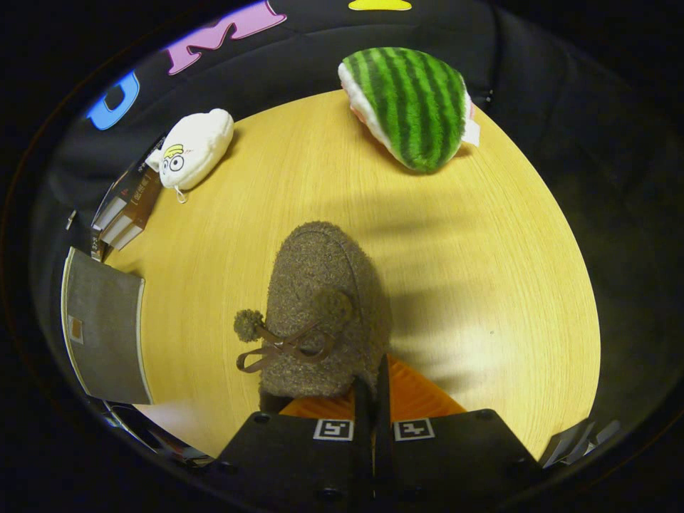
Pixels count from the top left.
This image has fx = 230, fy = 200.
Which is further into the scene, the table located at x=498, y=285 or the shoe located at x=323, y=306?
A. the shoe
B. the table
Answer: B
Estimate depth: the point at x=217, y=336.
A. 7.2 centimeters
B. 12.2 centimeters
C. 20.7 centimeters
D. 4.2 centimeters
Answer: C
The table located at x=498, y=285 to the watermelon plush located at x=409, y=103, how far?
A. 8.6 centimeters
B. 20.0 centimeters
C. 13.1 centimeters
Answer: B
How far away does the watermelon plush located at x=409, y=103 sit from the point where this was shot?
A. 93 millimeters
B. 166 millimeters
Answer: B
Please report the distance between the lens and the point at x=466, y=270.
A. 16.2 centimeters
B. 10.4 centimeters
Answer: A
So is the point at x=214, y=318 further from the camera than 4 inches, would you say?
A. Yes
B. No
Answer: A
